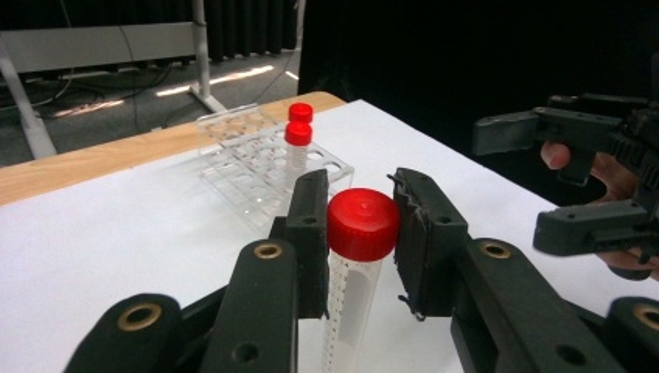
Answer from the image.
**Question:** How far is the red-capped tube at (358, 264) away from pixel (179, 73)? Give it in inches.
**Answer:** 87.9

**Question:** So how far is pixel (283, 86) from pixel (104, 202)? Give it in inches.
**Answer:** 73.5

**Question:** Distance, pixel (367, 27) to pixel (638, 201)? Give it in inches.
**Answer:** 51.5

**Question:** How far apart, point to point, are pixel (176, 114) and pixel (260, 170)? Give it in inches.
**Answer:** 61.5

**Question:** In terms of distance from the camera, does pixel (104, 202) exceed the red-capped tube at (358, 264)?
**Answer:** Yep.

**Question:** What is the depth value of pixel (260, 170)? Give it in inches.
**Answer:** 12.0

